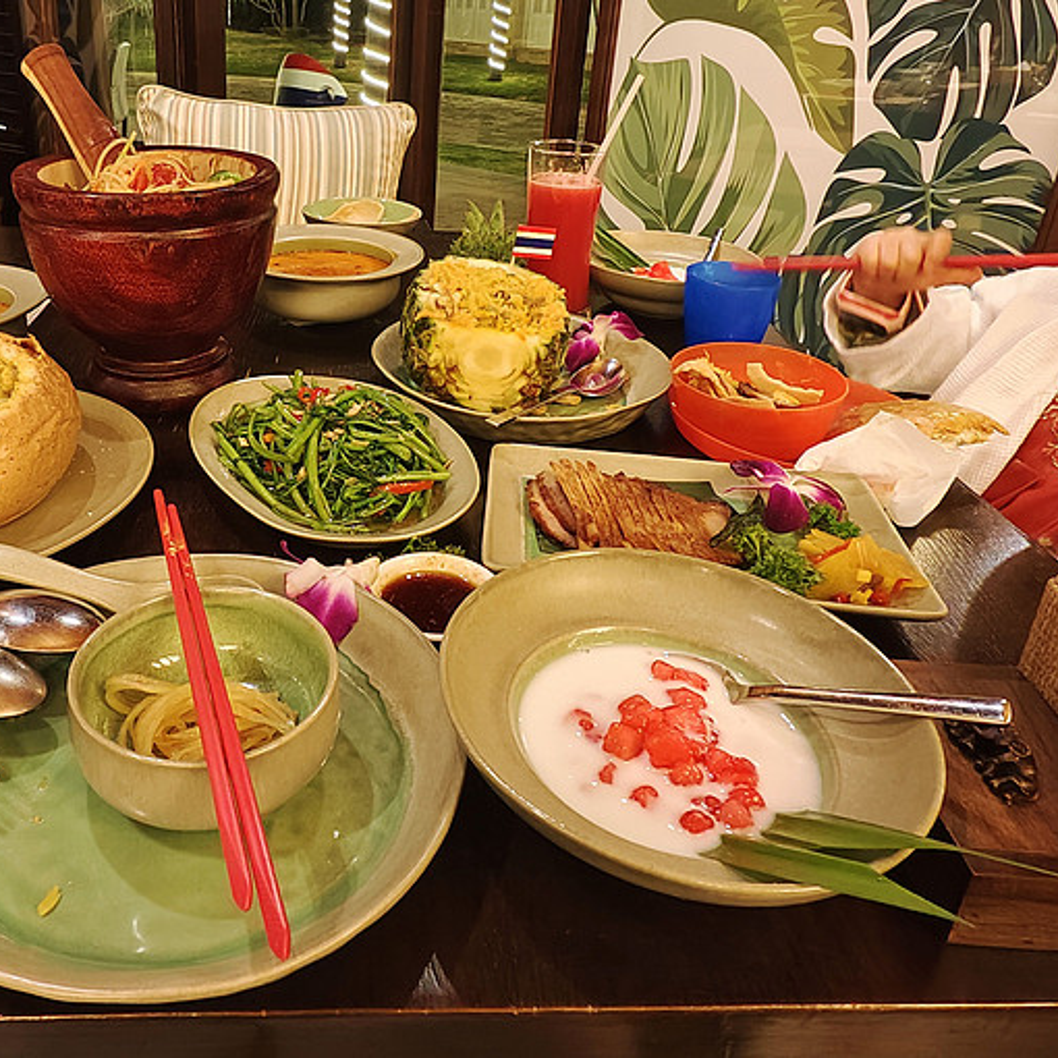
Q: distance camera the coconut milk dessert
Tell me briefly.
A: That's 53.8 centimetres.
Q: Please tell me how long the coconut milk dessert is. Tell me briefly.
A: 14.5 centimetres, roughly.
